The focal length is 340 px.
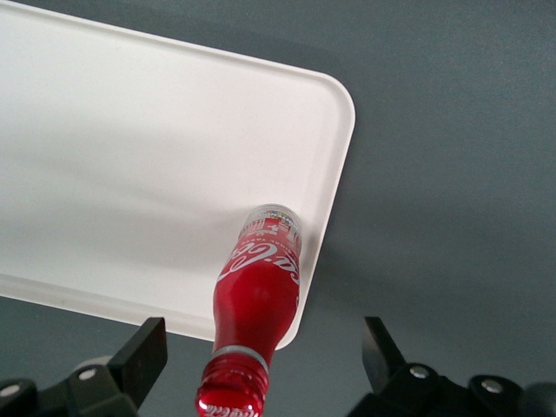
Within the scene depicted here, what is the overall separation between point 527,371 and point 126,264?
427 mm

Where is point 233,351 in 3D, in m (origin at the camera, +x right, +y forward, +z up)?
(-0.021, 0.144, -0.062)

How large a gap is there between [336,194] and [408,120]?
0.085 metres

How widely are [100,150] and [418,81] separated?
273mm

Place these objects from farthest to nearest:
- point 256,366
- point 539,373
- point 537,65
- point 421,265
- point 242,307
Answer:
point 539,373 > point 421,265 > point 537,65 > point 242,307 > point 256,366

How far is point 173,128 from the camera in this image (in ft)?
0.925

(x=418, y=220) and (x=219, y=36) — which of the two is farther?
(x=418, y=220)

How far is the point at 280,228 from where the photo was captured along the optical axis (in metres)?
0.256

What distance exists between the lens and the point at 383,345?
0.112 metres

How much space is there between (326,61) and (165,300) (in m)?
0.269

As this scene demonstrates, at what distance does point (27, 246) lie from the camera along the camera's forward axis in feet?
1.061

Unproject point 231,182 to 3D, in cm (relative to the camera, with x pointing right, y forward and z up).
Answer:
(-4.5, 29.5, 2.3)

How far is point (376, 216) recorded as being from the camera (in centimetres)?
30.2

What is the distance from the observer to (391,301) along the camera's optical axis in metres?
0.329

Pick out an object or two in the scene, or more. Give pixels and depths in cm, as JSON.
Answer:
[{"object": "pinkish-beige tray", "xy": [130, 130], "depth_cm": 28.4}, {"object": "coke bottle", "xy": [260, 287], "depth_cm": 18.0}]

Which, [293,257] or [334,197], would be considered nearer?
[293,257]

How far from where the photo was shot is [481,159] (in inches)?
11.09

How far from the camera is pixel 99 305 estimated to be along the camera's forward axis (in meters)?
0.339
